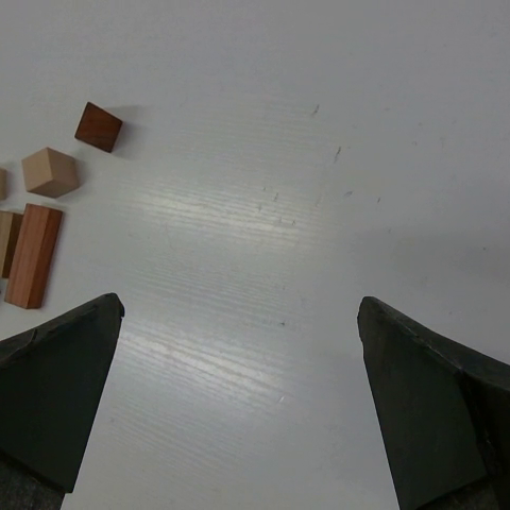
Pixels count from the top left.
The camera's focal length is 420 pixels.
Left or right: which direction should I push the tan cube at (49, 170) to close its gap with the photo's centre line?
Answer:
Right
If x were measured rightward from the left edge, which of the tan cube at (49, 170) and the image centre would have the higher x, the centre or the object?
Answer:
The centre
